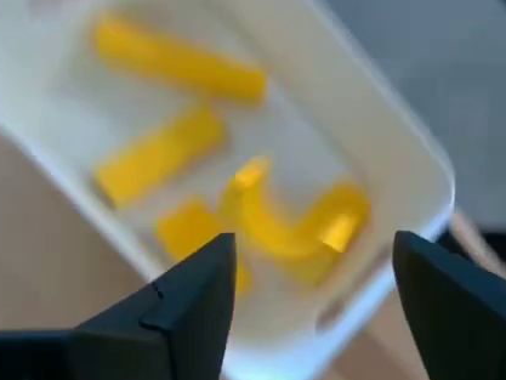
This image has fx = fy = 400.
To slide the yellow block near column 137, row 50 away from the centre of the photo, which side of it should you push on, right or left?
Answer: Right
If each object's y is its pixel distance from the top edge of the image, which is farther from zero, the yellow bar near column 189, row 227 or the yellow block near column 137, row 50?
Answer: The yellow bar
To slide the smooth white plastic bin near column 335, row 126 away from the centre of the photo, which side of it should I push, right or left?
Answer: Left
